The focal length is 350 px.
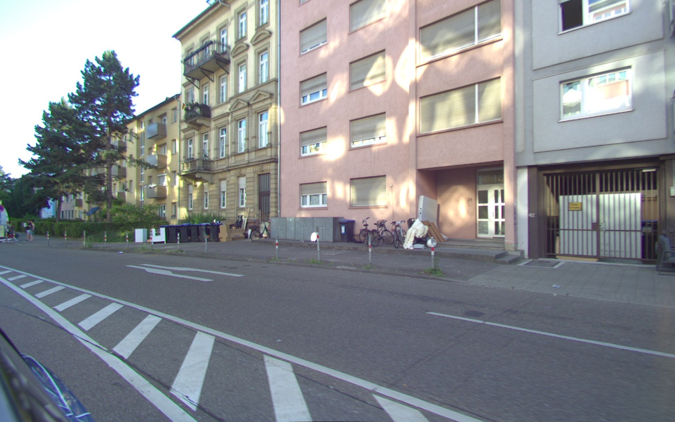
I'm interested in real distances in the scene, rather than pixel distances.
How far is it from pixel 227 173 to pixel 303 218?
865cm

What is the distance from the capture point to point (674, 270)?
30.8ft

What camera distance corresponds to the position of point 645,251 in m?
10.6

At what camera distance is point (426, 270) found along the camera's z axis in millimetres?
9527

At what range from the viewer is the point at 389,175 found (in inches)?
629

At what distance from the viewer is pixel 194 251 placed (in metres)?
16.7

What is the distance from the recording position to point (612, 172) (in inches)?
479

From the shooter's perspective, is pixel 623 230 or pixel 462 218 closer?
pixel 623 230

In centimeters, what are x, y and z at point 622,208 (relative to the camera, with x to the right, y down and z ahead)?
(900, -4, 1090)

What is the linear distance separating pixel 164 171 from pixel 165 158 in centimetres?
119

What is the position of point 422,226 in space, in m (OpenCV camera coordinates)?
(3.50, 0.63, 13.62)

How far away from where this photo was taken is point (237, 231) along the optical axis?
2212 centimetres

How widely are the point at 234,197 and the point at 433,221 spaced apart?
14303mm

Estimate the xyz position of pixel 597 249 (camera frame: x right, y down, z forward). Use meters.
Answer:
(8.57, 1.23, 11.32)

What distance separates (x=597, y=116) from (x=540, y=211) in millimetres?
3293

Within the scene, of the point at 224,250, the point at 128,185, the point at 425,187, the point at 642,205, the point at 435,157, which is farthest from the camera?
the point at 128,185

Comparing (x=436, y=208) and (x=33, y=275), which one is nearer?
(x=33, y=275)

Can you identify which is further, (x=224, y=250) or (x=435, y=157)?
(x=224, y=250)

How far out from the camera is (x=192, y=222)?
2387cm

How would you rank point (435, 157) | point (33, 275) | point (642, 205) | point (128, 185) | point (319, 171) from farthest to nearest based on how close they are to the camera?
point (128, 185) → point (319, 171) → point (435, 157) → point (642, 205) → point (33, 275)

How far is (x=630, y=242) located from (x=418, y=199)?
22.7ft

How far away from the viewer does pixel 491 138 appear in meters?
12.6

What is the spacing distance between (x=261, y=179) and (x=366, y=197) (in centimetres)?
855
